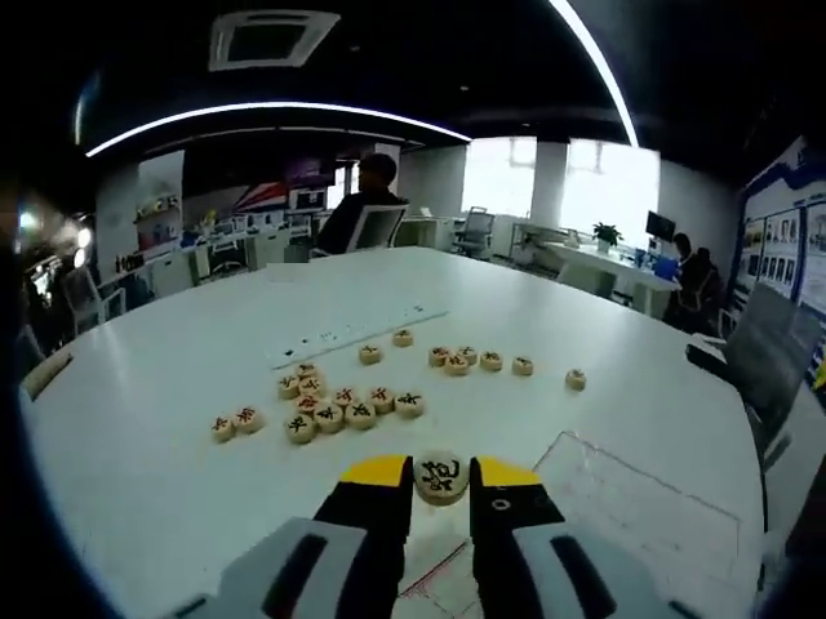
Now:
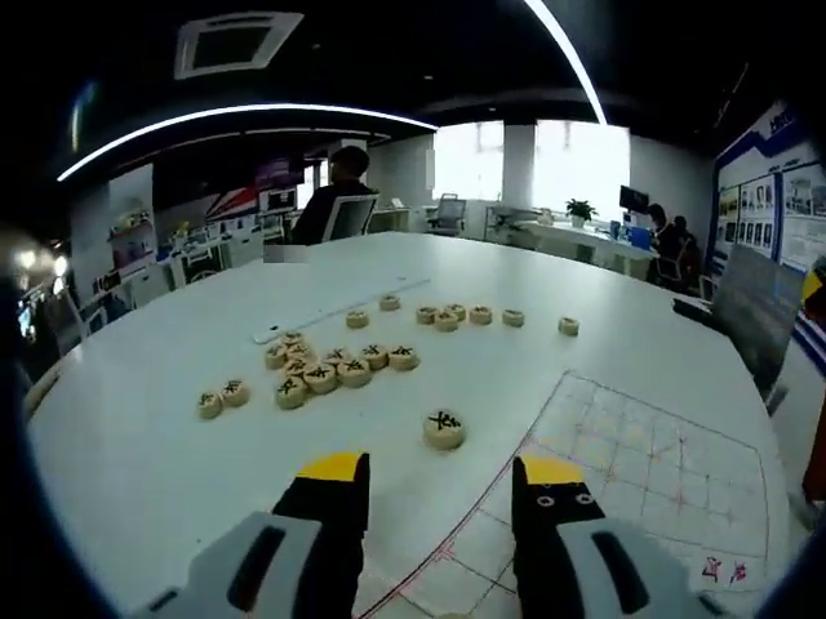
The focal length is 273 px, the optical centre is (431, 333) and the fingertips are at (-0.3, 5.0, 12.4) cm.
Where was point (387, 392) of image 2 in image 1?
[391, 439]
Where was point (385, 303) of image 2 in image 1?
[398, 339]
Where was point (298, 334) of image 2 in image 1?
[312, 366]
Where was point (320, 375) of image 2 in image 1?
[329, 417]
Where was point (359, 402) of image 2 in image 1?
[364, 446]
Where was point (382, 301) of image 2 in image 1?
[396, 336]
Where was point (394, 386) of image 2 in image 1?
[398, 433]
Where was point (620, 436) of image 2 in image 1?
[601, 502]
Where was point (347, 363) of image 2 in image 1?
[355, 406]
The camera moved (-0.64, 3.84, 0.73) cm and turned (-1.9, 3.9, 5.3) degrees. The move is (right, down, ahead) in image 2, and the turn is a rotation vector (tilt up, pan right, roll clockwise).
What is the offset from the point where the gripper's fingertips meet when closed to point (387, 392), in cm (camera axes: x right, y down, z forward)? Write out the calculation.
In image 1: (391, 439)
Lens distortion: too large to triangulate
Depth ≈ 20.5 cm
Right of the camera ≈ -3.4 cm
Down from the camera ≈ 4.6 cm
Offset = (right, down, depth) - fingertips = (-3.4, 4.6, 20.5) - (-0.3, 5.0, 12.4) = (-3.1, -0.4, 8.1) cm
Between the fingers? no
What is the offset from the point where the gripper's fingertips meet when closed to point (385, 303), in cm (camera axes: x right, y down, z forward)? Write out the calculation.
In image 1: (398, 339)
Lens distortion: small
With the camera's turn undone = (398, 339) rotated by (1.9, -3.9, -5.3) degrees = (379, 334)
Shift in y = 334 - 303 = 31 px
Pixels from centre = 334 - 333 = 1 px
Depth = (focal length · move down - pixels from centre · move ahead) / shift = (273 · 3.84 - 1 · 0.73) / 31 = (1048.32 - 0.73) / 31 = 1047.59 / 31 = 33.8 cm
Right of the camera ≈ -5.9 cm
Down from the camera ≈ -3.7 cm
Offset = (right, down, depth) - fingertips = (-5.9, -3.7, 33.8) - (-0.3, 5.0, 12.4) = (-5.6, -8.7, 21.4) cm
Between the fingers? no
